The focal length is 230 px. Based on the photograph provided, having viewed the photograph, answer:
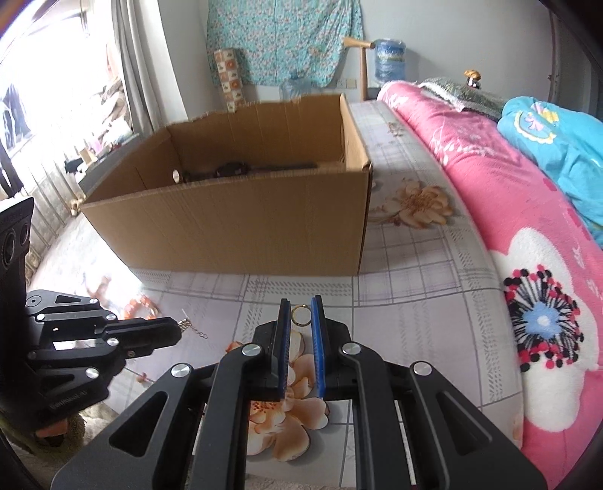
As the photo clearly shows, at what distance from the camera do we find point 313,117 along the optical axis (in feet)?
0.957

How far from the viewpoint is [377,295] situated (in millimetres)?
190

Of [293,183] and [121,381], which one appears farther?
[121,381]

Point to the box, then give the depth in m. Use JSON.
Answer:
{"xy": [234, 230], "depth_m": 0.171}

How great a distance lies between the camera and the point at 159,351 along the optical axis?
0.179 metres

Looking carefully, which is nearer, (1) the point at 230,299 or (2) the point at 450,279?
(2) the point at 450,279

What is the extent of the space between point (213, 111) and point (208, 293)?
82.67 inches

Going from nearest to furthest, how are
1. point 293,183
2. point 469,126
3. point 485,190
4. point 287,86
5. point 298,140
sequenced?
point 293,183, point 485,190, point 298,140, point 469,126, point 287,86

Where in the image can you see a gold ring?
[300,314]

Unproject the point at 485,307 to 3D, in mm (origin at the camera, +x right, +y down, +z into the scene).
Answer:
(156, 49, 142)

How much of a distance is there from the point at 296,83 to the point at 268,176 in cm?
190.9

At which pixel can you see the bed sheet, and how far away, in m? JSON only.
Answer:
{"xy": [414, 271], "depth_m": 0.191}

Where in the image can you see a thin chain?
[192,327]

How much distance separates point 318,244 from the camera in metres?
0.176

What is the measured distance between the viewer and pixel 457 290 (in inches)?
6.38

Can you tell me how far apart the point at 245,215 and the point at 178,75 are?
188.2 centimetres

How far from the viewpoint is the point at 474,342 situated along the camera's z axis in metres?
0.129

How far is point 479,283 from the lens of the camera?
0.157 meters

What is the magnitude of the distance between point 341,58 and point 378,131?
1.724 m

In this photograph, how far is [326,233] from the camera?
16.6 cm

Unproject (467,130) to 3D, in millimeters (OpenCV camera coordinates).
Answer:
(371, -261, 355)
